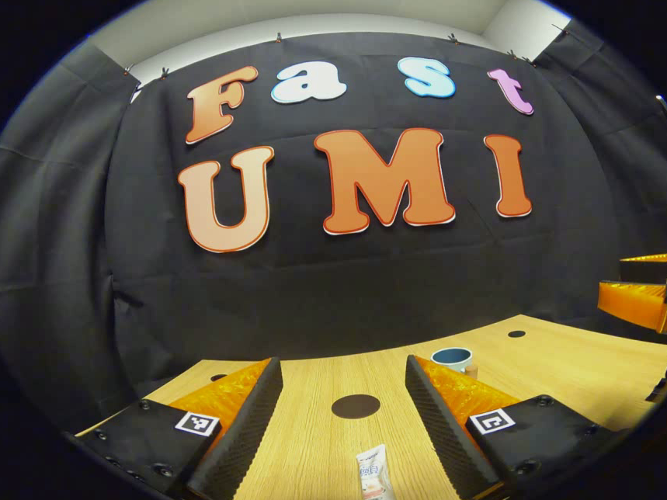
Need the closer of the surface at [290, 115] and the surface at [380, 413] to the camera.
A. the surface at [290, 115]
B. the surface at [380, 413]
B. the surface at [380, 413]
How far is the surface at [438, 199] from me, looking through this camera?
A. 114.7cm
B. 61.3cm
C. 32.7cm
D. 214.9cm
B. 61.3cm
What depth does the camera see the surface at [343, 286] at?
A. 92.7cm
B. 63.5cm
B. 63.5cm
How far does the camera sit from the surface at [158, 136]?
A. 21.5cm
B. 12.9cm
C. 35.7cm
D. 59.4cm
D. 59.4cm
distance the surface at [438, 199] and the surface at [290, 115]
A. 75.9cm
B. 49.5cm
B. 49.5cm
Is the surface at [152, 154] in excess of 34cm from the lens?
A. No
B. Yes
B. Yes
